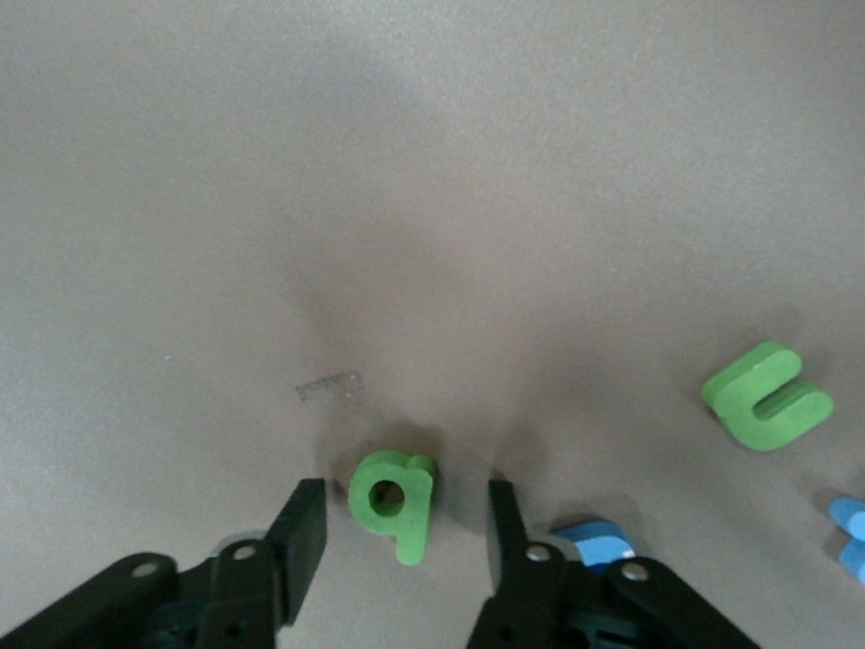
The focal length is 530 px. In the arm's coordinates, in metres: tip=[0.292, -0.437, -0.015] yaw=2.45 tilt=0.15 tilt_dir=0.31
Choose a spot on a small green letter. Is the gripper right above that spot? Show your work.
Small green letter: at (392, 483)
Where the gripper would land: (403, 528)
Gap right in the picture ~ -0.003 m
Gap up in the picture ~ 0.019 m
Picture right, in the arm's axes = (cos(yaw), sin(yaw)) = (cos(2.45), sin(2.45)) = (-0.770, 0.638)
Picture up, in the arm's axes = (-sin(yaw), cos(yaw)) = (-0.638, -0.770)
Move = gap right * picture right + gap up * picture up = -0.003 * (-0.770, 0.638) + 0.019 * (-0.638, -0.770) = (-0.010, -0.017) m
New position = tip + move = (0.292, -0.437) + (-0.010, -0.017) = (0.282, -0.454) m
Length of the move = sqrt((-0.010)**2 + (-0.017)**2) = 0.01972 m
Lined up (within 0.02 m)? 0.01972 < 0.02, so yes
